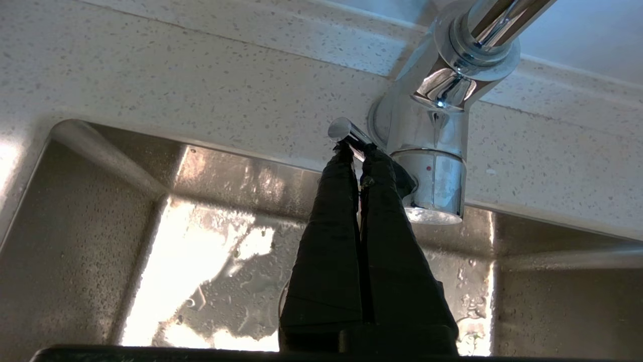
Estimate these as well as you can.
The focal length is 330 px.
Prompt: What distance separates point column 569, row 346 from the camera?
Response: roughly 33.6 cm

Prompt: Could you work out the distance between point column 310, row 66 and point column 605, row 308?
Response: roughly 35.2 cm

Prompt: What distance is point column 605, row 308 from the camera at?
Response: roughly 31.2 cm

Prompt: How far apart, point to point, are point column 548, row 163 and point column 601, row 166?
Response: roughly 4.7 cm

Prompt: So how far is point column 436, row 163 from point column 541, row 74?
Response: roughly 13.5 cm

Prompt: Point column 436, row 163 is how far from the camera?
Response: roughly 16.6 cm

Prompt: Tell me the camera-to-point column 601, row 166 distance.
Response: roughly 26.8 cm

